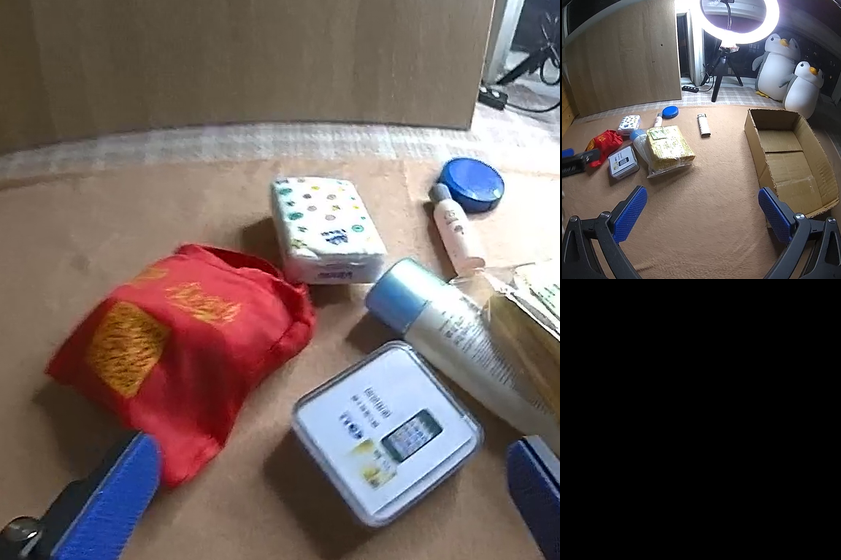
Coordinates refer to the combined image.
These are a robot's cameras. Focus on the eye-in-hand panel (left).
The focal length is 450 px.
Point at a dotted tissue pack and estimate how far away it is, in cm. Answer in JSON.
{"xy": [326, 228], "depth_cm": 24.6}
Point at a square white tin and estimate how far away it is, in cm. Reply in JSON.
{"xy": [385, 442], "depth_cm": 19.5}
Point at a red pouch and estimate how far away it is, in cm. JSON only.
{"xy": [184, 348], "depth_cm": 19.2}
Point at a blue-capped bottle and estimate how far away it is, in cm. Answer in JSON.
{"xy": [466, 344], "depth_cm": 22.0}
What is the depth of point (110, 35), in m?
0.286
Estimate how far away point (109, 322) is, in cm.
19.6
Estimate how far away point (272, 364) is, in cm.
21.5
